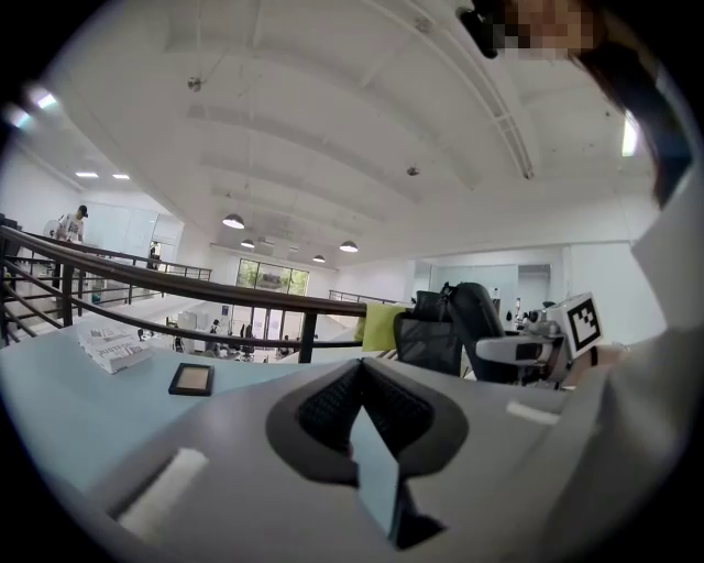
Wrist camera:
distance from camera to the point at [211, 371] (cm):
36.7
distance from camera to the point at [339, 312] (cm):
81.2
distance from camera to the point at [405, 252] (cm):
393.0
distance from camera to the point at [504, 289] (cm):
322.7
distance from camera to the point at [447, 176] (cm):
258.2
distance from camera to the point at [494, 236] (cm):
239.5
